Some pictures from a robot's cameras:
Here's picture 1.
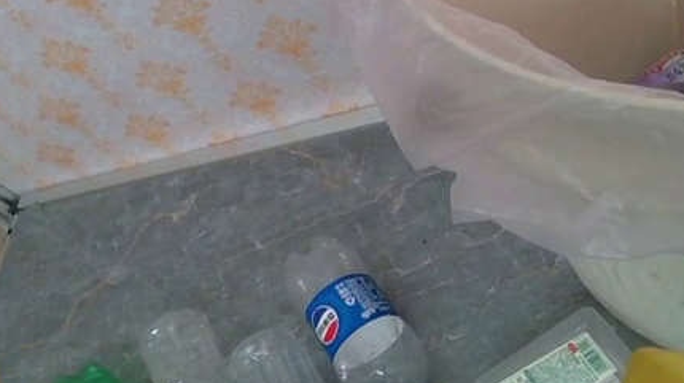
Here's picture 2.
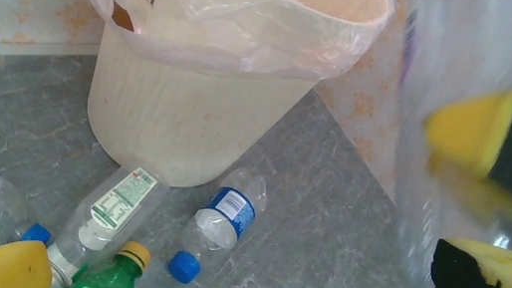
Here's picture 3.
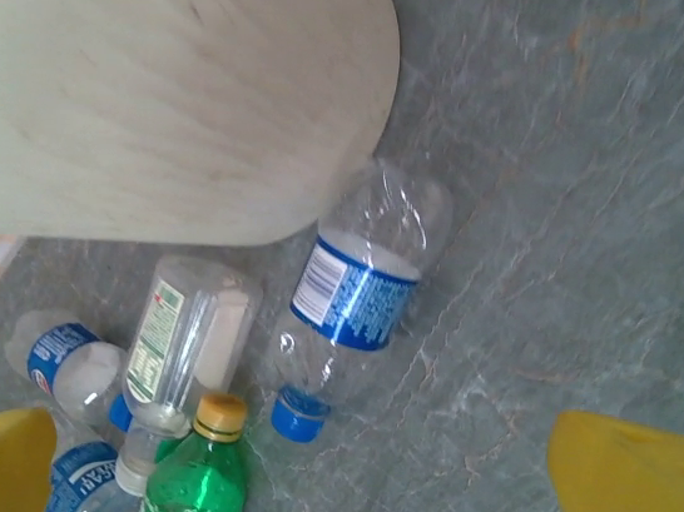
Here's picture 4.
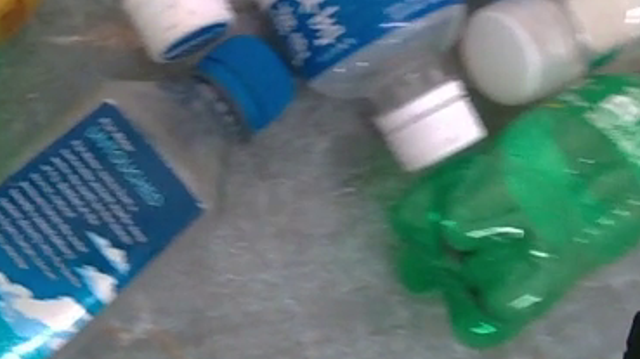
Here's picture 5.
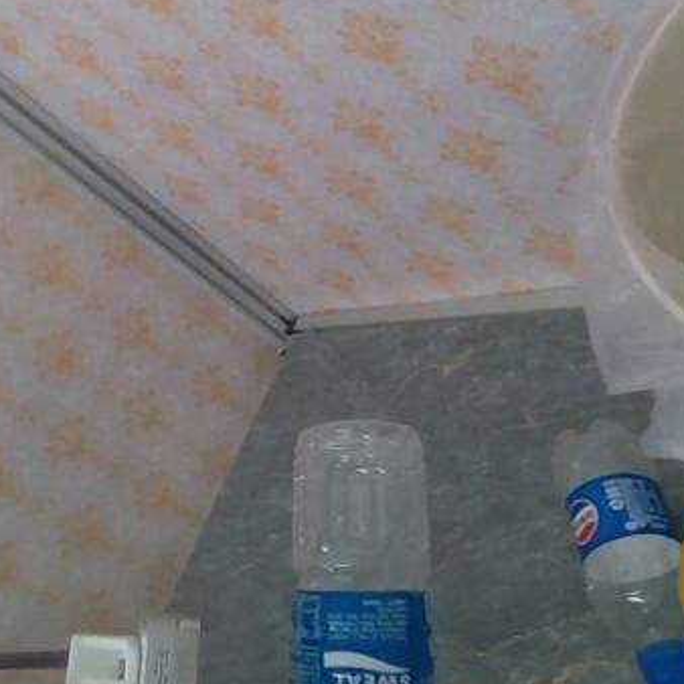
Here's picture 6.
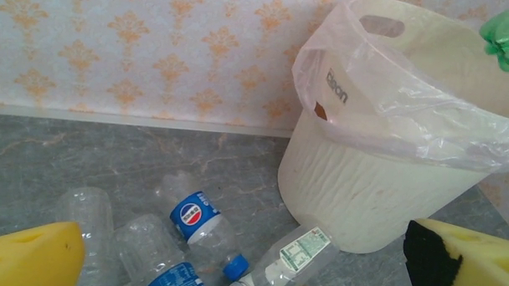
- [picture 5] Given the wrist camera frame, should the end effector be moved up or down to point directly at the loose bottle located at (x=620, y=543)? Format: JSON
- {"estimate": "down"}
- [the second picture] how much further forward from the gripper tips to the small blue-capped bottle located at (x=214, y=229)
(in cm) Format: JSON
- {"estimate_cm": 26.1}
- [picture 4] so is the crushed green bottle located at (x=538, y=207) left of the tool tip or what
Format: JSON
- {"estimate": false}
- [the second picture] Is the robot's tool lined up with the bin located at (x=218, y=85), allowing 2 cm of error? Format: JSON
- {"estimate": false}
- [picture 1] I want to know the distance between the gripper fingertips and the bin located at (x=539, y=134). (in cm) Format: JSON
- {"estimate_cm": 11.8}
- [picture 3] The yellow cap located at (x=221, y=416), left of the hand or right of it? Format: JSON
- {"estimate": "left"}
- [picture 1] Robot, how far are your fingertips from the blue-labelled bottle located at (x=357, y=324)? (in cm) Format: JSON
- {"estimate_cm": 34.4}
